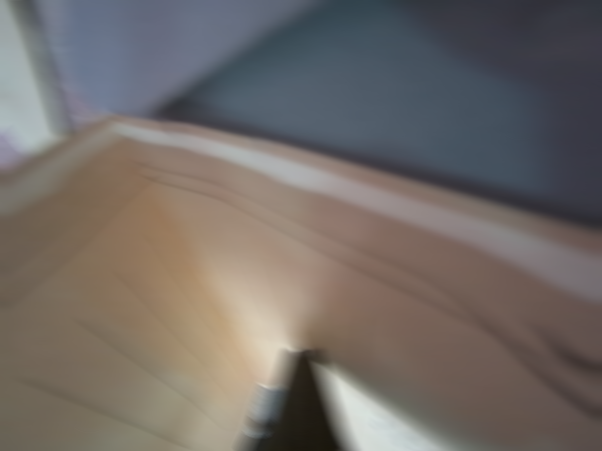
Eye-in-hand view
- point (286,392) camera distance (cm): 7.3
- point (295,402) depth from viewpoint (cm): 6.9
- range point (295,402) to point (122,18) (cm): 9.2
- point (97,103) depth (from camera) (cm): 7.9
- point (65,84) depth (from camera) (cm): 8.6
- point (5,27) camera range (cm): 8.5
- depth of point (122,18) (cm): 5.0
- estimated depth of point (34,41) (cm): 7.9
